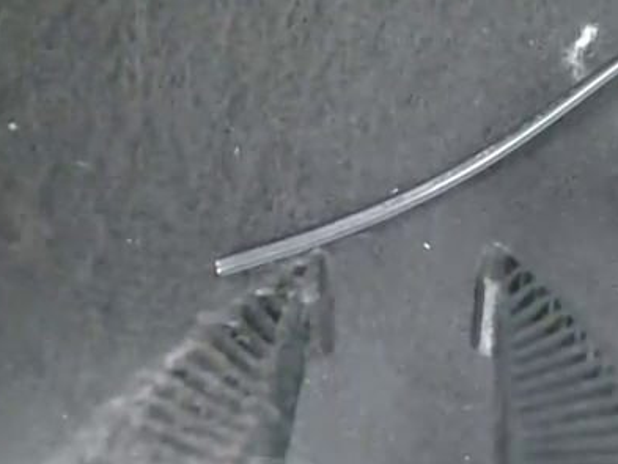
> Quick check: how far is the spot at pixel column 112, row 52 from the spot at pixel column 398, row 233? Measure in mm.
About 81 millimeters
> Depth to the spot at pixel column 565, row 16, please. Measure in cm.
About 16.6 centimeters
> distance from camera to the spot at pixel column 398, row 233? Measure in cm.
About 17.9 centimeters
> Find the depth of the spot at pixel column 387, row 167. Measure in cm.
About 17.5 centimeters
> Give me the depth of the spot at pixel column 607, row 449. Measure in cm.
About 8.7 centimeters
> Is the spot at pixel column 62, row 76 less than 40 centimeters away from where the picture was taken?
Yes
